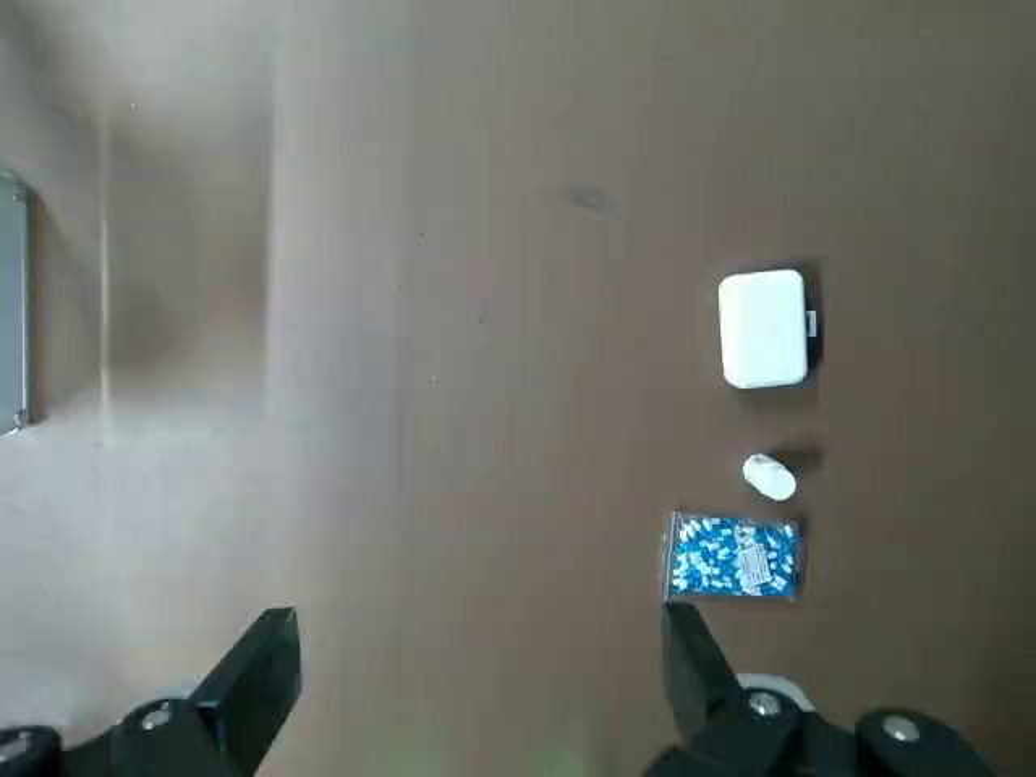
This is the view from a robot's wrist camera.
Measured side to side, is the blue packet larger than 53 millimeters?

yes

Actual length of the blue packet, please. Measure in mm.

approx. 137 millimeters

